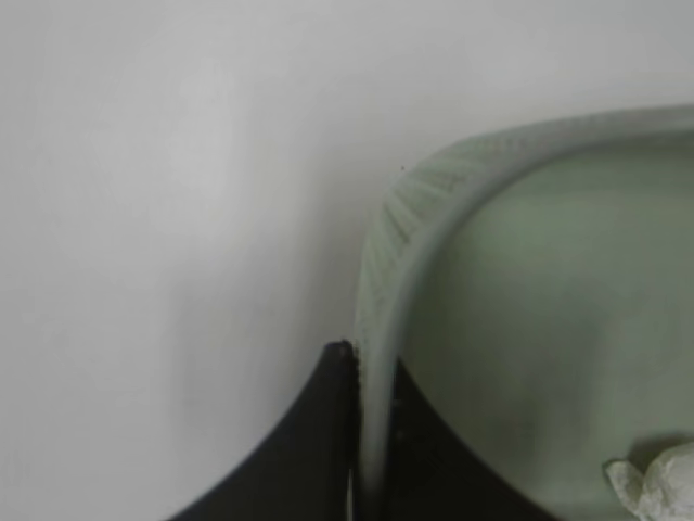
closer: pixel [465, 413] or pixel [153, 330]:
pixel [465, 413]
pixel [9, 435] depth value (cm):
21
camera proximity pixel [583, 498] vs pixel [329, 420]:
pixel [329, 420]
